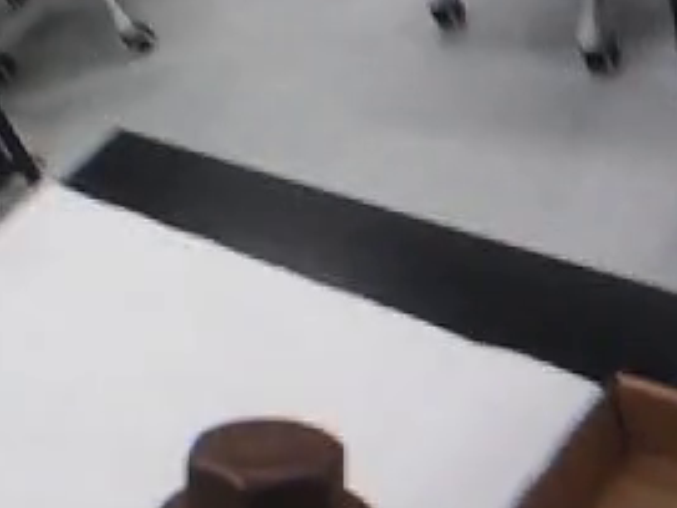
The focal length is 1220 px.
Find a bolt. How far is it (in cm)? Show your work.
Position in the image: (267, 481)
Edges: (187, 484), (344, 484)
Size in the image = 344 − 187 = 157 px
True size ≈ 1.3 cm
Depth = focal length × true size ÷ size in the image = 1220 × 1.3 ÷ 157 = 10.1 cm
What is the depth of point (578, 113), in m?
2.010
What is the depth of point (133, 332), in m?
0.810
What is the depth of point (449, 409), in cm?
65.6
